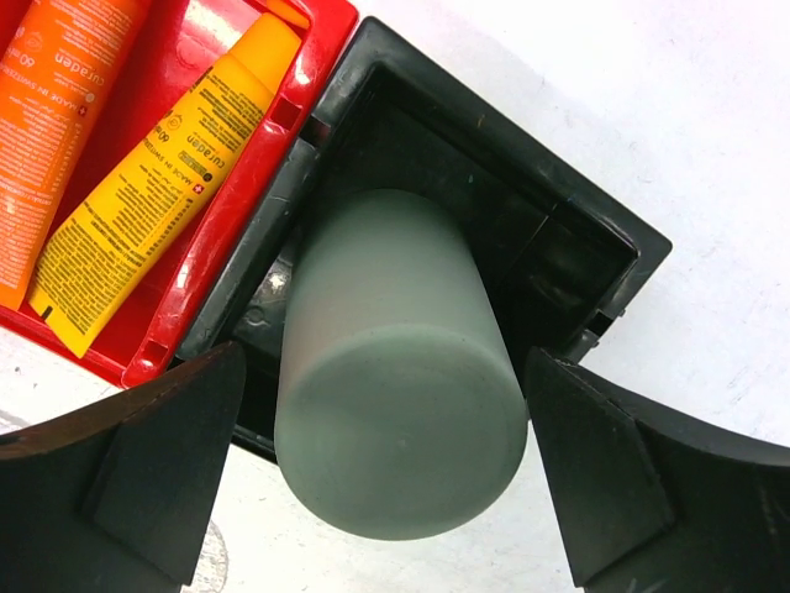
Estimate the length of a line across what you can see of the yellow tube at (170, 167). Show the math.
Physical span ≈ 14.6 cm
Edge pixels: (47, 320), (286, 26)
Span in the image = √((286 - 47)² + (320 - 26)²) = 379 px
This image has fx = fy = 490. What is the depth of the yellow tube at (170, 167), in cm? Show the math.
Depth = focal length × physical span / span in the image = 490 × 14.6 / 379 = 18.9 cm
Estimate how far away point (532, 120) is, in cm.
21.6
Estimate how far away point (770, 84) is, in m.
0.215
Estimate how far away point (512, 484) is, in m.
0.281
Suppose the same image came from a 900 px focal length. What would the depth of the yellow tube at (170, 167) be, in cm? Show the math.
Depth = focal length × physical span / span in the image = 900 × 14.6 / 379 = 34.7 cm
